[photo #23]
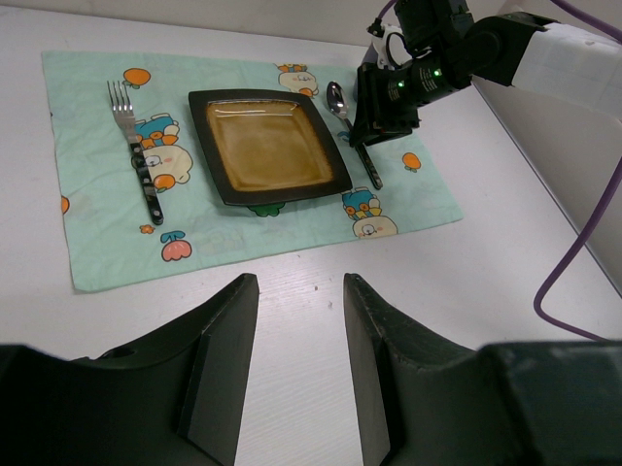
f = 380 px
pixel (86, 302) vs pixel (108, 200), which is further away pixel (108, 200)
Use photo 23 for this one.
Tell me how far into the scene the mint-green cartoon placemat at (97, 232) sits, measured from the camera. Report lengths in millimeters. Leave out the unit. 408
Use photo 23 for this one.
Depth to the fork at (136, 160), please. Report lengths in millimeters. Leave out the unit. 459
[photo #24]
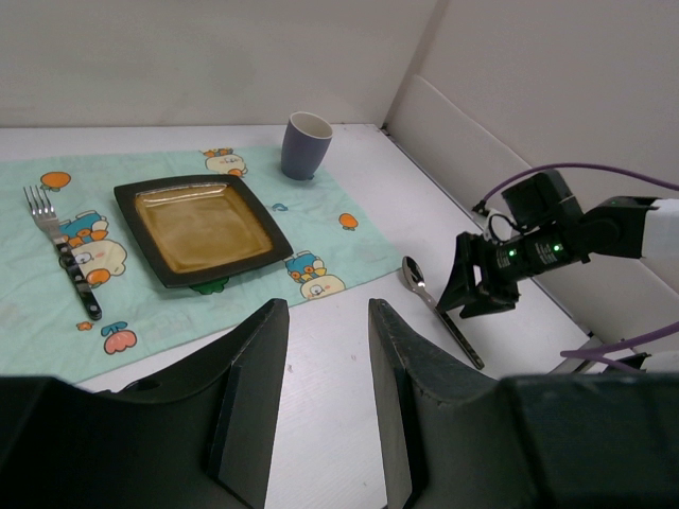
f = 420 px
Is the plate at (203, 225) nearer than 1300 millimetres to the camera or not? yes
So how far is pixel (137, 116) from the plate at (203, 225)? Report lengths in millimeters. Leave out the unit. 266
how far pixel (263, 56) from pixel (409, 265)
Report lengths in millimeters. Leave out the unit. 466
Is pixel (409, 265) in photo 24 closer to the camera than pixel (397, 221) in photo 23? no
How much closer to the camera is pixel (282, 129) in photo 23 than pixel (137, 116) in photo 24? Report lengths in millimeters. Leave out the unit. 131
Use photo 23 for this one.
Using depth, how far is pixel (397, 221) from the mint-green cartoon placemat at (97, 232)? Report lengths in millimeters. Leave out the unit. 395
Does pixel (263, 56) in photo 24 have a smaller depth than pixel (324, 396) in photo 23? no
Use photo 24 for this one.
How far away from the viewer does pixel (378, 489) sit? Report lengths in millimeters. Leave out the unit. 443
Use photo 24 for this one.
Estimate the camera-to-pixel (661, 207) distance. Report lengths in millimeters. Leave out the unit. 421
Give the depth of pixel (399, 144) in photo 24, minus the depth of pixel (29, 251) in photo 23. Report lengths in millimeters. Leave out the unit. 715
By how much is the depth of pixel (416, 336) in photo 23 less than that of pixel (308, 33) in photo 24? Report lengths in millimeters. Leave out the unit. 690
